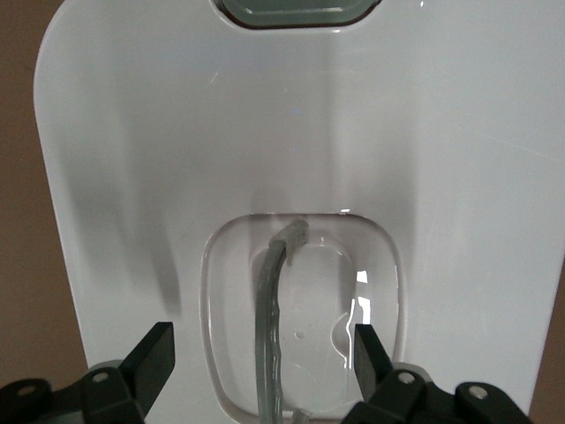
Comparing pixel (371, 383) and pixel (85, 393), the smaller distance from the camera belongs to pixel (85, 393).
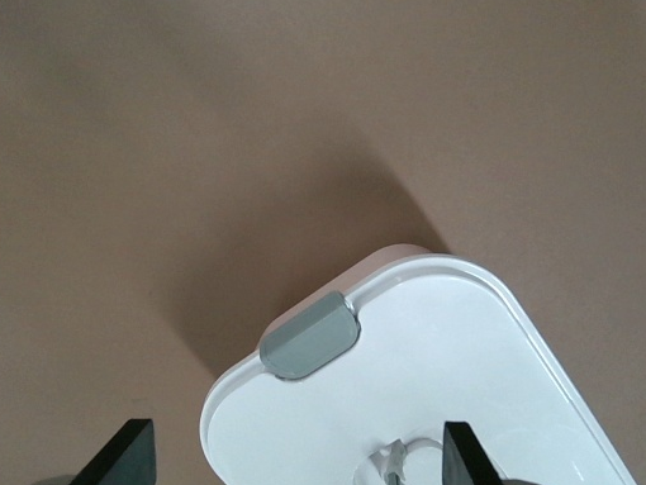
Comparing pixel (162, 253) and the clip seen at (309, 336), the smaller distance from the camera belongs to the clip seen at (309, 336).
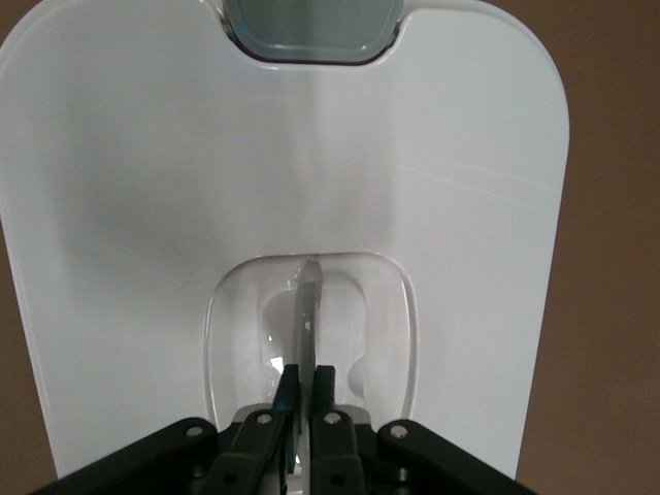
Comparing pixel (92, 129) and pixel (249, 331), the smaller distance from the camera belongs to pixel (92, 129).
